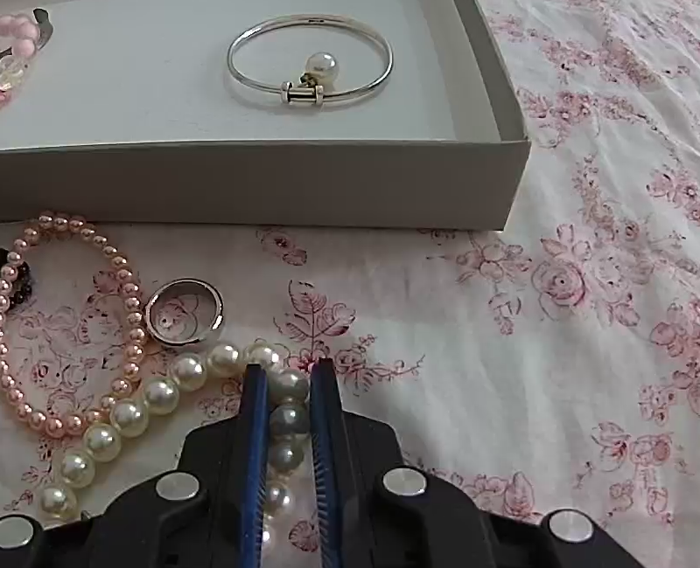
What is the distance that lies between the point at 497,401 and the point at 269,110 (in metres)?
0.133

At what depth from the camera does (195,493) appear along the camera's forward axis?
7.4 cm

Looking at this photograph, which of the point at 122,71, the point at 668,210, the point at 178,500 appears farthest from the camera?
the point at 122,71

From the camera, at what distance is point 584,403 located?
0.431 ft

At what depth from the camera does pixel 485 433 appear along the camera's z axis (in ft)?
0.417

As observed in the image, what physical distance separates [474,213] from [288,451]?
3.36 inches

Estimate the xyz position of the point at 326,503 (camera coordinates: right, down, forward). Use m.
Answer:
(-0.003, 0.034, 0.078)

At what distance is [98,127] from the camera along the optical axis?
0.623ft

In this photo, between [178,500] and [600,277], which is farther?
[600,277]

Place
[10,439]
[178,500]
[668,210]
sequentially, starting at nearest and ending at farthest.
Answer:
[178,500] → [10,439] → [668,210]

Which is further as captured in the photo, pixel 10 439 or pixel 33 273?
pixel 33 273

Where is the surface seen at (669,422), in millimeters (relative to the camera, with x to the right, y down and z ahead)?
(89, 39, 127)

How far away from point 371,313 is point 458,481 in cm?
5.1

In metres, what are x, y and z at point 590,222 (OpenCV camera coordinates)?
(0.081, -0.019, 0.168)

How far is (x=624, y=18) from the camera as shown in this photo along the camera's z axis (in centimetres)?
26.5

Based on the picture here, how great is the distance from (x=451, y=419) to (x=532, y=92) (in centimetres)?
15.0

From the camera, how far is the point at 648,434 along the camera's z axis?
0.411 ft

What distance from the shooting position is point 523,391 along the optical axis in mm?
134

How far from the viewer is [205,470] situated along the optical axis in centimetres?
8.3

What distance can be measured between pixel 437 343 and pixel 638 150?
12.6 cm

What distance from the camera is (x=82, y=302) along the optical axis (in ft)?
0.475

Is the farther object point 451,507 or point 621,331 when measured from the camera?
point 621,331

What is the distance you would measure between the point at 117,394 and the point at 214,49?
6.48 inches
